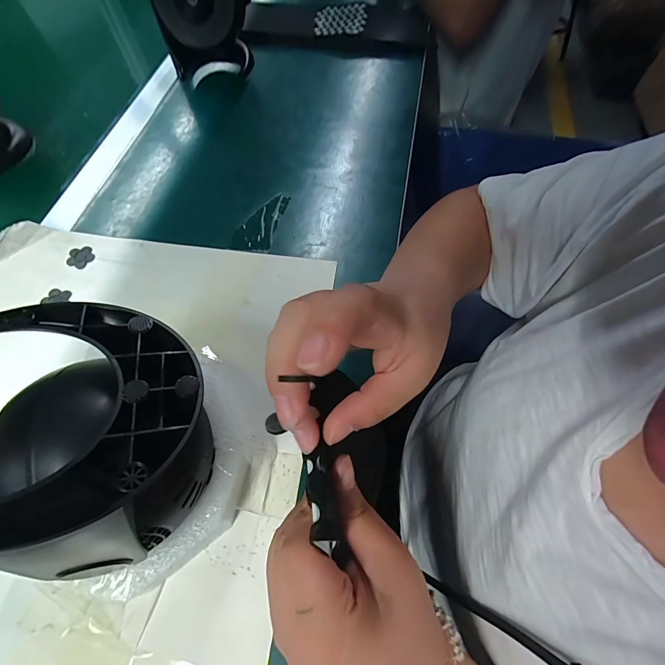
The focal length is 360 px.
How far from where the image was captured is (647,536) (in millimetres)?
170

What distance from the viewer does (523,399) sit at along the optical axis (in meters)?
0.23

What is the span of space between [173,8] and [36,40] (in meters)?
1.14

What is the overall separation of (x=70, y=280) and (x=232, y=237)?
163 mm

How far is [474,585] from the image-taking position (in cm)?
22.4

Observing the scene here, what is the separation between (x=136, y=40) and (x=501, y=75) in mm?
1038

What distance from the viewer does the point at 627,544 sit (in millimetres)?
173

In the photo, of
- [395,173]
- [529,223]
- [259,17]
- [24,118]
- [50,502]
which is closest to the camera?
[50,502]

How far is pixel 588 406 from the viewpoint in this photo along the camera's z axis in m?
0.20

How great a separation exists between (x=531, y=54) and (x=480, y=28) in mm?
125

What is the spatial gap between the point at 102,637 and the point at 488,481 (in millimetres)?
266

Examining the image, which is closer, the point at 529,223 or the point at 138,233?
the point at 529,223

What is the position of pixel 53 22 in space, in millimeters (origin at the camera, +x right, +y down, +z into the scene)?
(-831, -924, 1063)

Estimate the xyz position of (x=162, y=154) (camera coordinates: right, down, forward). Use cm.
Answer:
(-21.3, -22.3, 44.8)

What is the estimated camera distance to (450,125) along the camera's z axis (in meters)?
0.74

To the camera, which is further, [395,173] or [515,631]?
[395,173]

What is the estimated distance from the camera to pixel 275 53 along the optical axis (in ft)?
1.79

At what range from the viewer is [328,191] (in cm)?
40.9

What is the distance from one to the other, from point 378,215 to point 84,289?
30.9 cm

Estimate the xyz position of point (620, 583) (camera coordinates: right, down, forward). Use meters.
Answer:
(0.136, 0.118, 0.168)

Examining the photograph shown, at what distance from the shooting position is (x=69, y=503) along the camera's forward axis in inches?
5.46

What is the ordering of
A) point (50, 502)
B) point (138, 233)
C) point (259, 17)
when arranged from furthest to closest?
point (259, 17) → point (138, 233) → point (50, 502)

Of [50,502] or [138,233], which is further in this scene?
[138,233]
